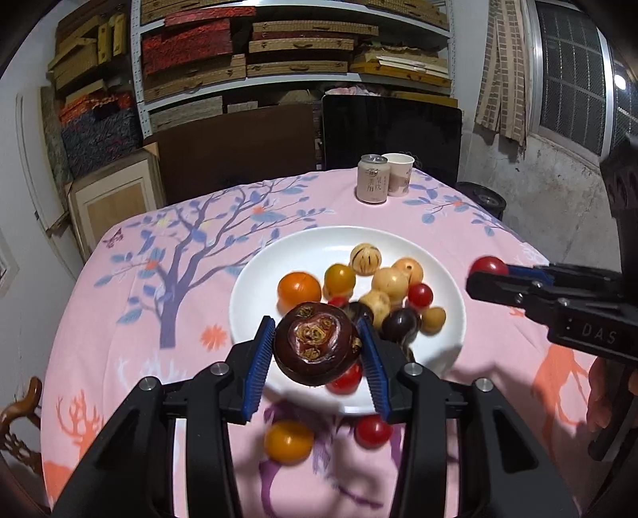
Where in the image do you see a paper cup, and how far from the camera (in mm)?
[399, 173], 470 mm

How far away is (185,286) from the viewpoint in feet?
1.025

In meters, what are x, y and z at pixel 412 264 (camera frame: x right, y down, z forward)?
(0.118, 0.002, 0.285)

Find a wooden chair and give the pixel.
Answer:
(19, 406)

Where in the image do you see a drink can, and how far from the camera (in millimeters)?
(372, 179), 449 millimeters

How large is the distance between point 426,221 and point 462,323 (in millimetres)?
262

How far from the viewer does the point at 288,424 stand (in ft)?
0.518

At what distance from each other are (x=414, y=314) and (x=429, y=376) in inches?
6.14

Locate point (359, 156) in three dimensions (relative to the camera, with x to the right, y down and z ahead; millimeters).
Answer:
(243, -581, 1243)

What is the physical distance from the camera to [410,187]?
1.777 feet

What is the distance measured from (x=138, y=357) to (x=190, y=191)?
3.679 ft

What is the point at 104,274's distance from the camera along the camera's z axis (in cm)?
33.0

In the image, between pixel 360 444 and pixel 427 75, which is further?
pixel 427 75

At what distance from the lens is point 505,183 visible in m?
1.175

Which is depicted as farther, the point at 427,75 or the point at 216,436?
the point at 427,75

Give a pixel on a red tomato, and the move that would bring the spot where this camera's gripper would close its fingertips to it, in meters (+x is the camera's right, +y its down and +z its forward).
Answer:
(372, 430), offset (0.046, 0.099, 0.027)

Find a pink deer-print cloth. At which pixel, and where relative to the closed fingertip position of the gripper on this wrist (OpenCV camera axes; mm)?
(120, 318), offset (-276, 45, 129)

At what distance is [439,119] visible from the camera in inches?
48.06

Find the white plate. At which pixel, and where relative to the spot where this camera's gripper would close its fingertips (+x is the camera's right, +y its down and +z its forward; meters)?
(255, 287), offset (-0.071, -0.006, 0.153)

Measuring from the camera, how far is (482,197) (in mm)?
1226

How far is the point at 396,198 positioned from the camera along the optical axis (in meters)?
0.507

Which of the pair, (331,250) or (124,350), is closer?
(124,350)

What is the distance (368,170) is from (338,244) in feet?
0.621
